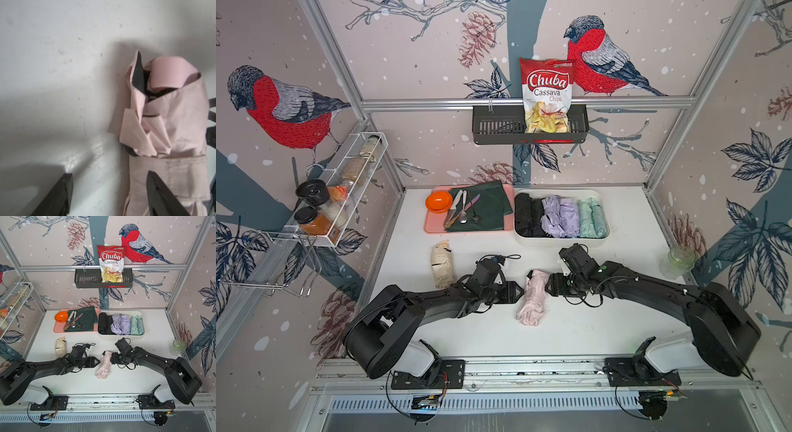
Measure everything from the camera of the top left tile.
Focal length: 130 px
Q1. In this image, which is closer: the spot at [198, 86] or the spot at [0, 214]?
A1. spot at [0, 214]

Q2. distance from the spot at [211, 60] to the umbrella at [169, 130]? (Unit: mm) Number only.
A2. 306

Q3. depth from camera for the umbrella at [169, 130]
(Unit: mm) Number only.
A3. 104

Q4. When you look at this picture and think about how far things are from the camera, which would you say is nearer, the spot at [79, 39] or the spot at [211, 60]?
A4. spot at [79, 39]

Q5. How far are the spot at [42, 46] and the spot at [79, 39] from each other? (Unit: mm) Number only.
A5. 28

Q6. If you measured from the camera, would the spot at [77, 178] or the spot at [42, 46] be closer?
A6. spot at [42, 46]

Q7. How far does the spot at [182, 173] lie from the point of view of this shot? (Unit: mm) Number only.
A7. 109

